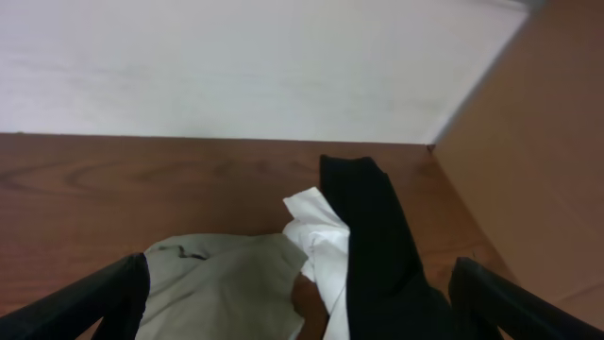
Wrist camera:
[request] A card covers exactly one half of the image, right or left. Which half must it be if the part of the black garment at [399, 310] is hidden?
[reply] Right
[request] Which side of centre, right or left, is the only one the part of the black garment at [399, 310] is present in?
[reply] Right
